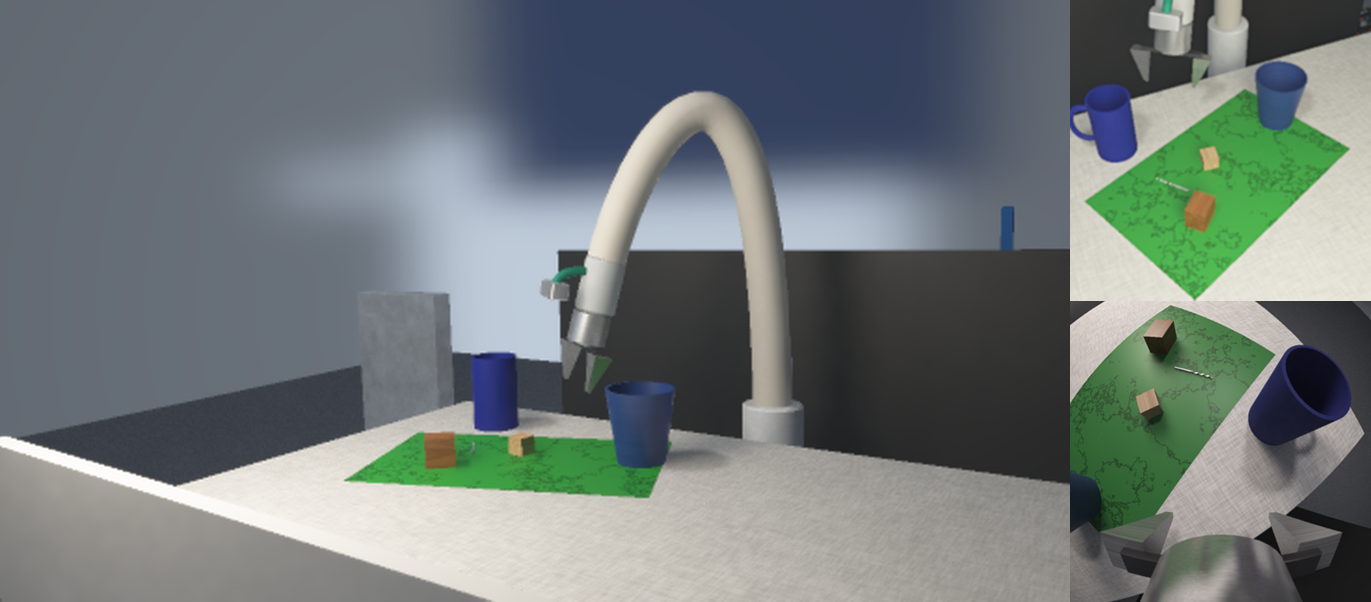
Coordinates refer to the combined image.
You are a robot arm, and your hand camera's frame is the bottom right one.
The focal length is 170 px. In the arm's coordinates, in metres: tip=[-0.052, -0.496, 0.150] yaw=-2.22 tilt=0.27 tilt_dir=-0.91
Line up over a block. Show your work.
Block: at (1149, 404)
Going straight down, the gripper lands at: (1217, 502)
Gap right in the image: about -0.081 m
Gap up in the image: about 0.110 m
Image right, in the arm's axes = (cos(yaw), sin(yaw)) = (cos(-2.22), sin(-2.22)) = (-0.605, -0.797)
Image up, in the arm's axes = (-sin(yaw), cos(yaw)) = (0.797, -0.605)
Move = gap right * image right + gap up * image up = -0.081 * (-0.605, -0.797) + 0.110 * (0.797, -0.605) = (0.137, -0.002) m
Goal = tip + move = (-0.052, -0.496) + (0.137, -0.002) = (0.085, -0.498) m
Length of the move = sqrt(0.137^2 + (-0.002)^2) = 0.137 m
Already lined up (within 0.02 m)? 0.137 >= 0.02, so no
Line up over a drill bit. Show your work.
Drill bit: at (1192, 372)
Going straight down, the gripper lands at: (1217, 502)
Gap right in the image: about -0.037 m
Gap up in the image: about 0.169 m
Image right, in the arm's axes = (cos(yaw), sin(yaw)) = (cos(-2.22), sin(-2.22)) = (-0.605, -0.797)
Image up, in the arm's axes = (-sin(yaw), cos(yaw)) = (0.797, -0.605)
Move = gap right * image right + gap up * image up = -0.037 * (-0.605, -0.797) + 0.169 * (0.797, -0.605) = (0.157, -0.073) m
Goal = tip + move = (-0.052, -0.496) + (0.157, -0.073) = (0.105, -0.569) m
Length of the move = sqrt(0.157^2 + (-0.073)^2) = 0.173 m
Already lined up (within 0.02 m)? 0.173 >= 0.02, so no
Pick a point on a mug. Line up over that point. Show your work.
Mug: at (1311, 385)
Going straight down, the gripper lands at: (1217, 502)
Gap right in the image: about 0.095 m
Gap up in the image: about 0.123 m
Image right, in the arm's axes = (cos(yaw), sin(yaw)) = (cos(-2.22), sin(-2.22)) = (-0.605, -0.797)
Image up, in the arm's axes = (-sin(yaw), cos(yaw)) = (0.797, -0.605)
Move = gap right * image right + gap up * image up = 0.095 * (-0.605, -0.797) + 0.123 * (0.797, -0.605) = (0.041, -0.150) m
Goal = tip + move = (-0.052, -0.496) + (0.041, -0.150) = (-0.011, -0.646) m
Length of the move = sqrt(0.041^2 + (-0.150)^2) = 0.156 m
Already lined up (within 0.02 m)? 0.156 >= 0.02, so no
